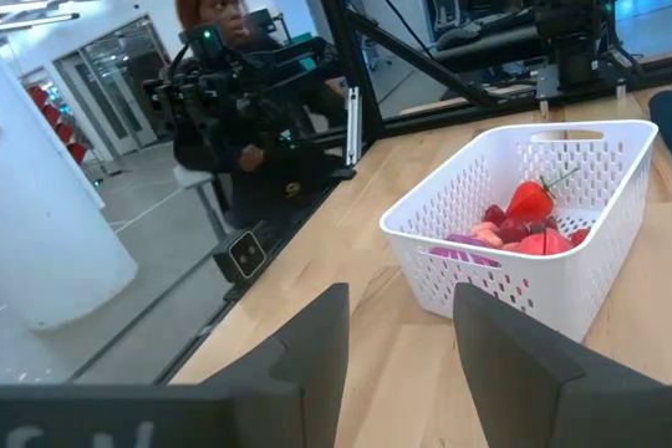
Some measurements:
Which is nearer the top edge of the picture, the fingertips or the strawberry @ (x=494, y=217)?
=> the strawberry @ (x=494, y=217)
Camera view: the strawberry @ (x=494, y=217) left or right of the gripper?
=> right
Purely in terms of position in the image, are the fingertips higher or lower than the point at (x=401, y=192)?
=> lower
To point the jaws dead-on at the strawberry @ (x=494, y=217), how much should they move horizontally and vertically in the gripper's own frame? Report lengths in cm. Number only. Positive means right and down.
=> 10.5, 6.6
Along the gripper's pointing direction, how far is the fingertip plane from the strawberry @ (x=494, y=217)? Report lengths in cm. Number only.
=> 25.4
